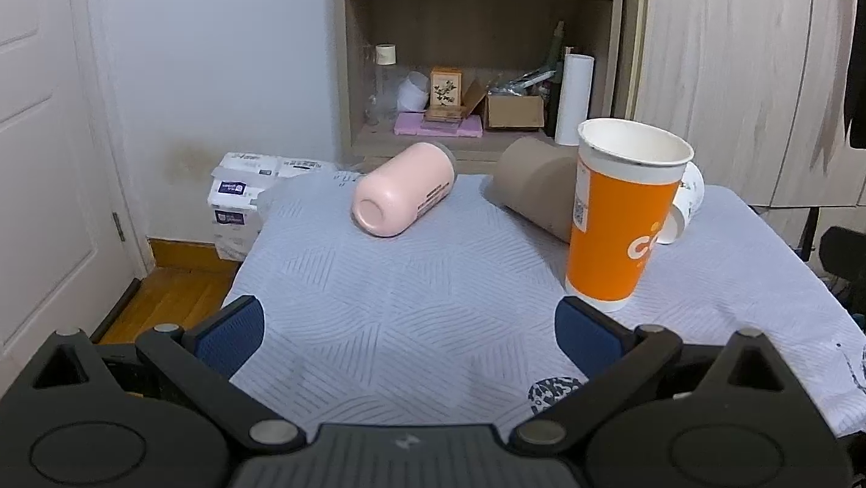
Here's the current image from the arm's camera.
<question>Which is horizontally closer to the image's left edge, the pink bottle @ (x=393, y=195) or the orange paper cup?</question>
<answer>the pink bottle</answer>
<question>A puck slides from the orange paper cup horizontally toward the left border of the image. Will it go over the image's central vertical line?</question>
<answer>yes</answer>
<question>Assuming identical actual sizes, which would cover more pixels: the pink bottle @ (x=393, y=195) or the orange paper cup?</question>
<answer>the orange paper cup</answer>
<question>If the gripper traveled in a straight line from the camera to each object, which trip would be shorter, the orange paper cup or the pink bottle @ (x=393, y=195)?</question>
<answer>the orange paper cup</answer>
